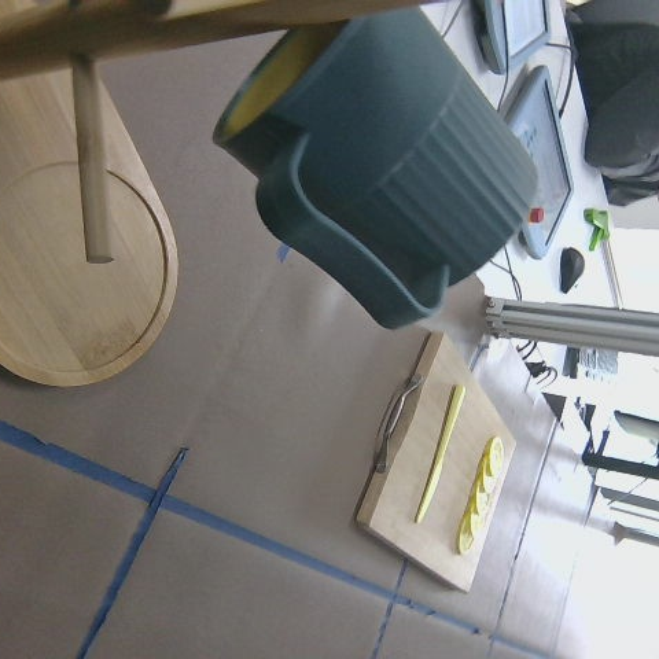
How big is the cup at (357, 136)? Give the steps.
Physical span ≈ 10.9 cm
Edges: (283, 37), (463, 278)
Span in the image = √((463 - 283)² + (278 - 37)²) = 301 px
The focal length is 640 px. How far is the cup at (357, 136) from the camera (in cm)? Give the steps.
Depth = focal length · physical span / span in the image = 640 · 10.9 / 301 = 23.2 cm
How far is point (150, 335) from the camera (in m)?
0.418
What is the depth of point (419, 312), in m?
0.229
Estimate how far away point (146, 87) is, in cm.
39.9
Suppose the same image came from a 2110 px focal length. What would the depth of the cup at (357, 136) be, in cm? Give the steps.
Depth = focal length · physical span / span in the image = 2110 · 10.9 / 301 = 76.4 cm
